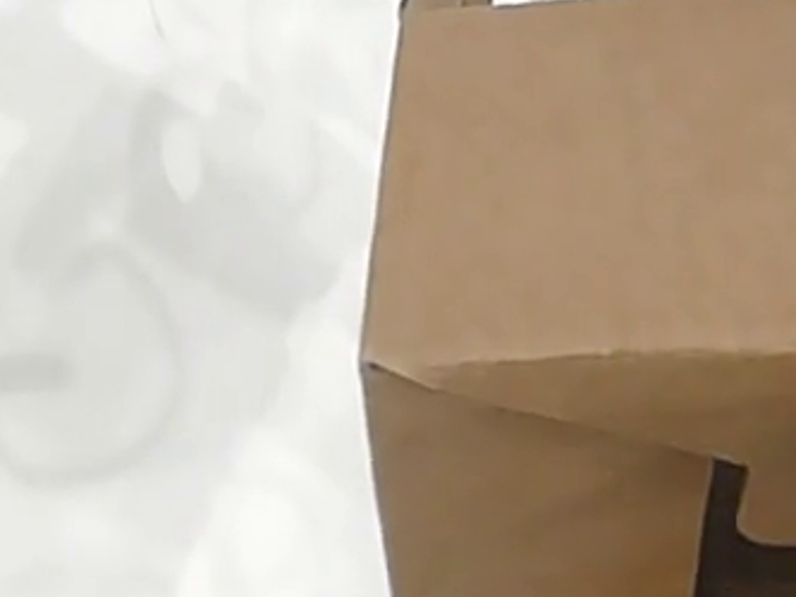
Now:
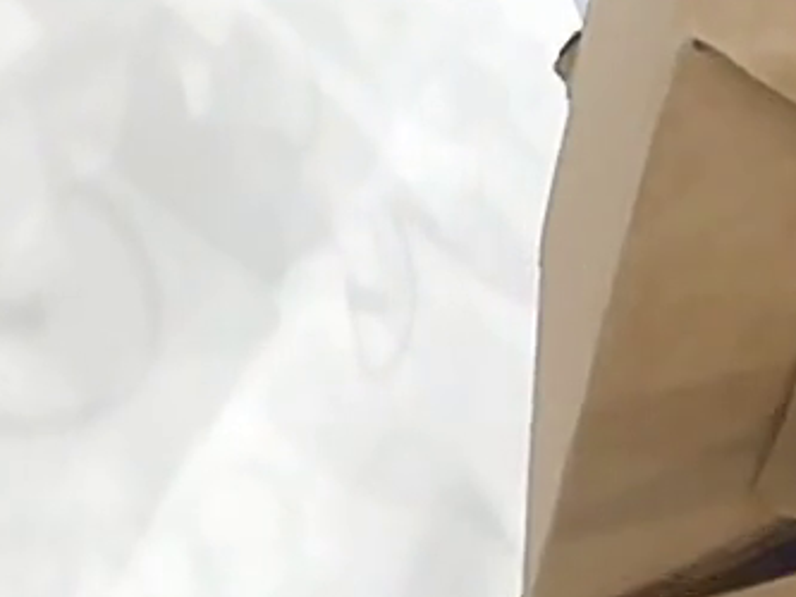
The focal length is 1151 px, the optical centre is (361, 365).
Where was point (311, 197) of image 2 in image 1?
[301, 228]
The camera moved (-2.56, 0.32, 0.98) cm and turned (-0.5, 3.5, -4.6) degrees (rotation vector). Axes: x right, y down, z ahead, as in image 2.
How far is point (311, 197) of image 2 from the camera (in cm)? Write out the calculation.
Match in image 1: (301, 228)
Lens distortion: small
Without the rotation = (301, 228) rotated by (0.5, -3.5, 4.6) degrees = (242, 210)
Disparity in x = 242 − 311 = -69 px
Pixels from centre = 242 − 361 = -119 px
Depth = (focal length × move right − pixels from centre × move ahead) ÷ disparity = (1151 × (-2.56) − (-119) × 0.98) ÷ (-69) = (-2946.56 − (-116.62)) ÷ (-69) = -2829.94 ÷ (-69) = 41.0 cm
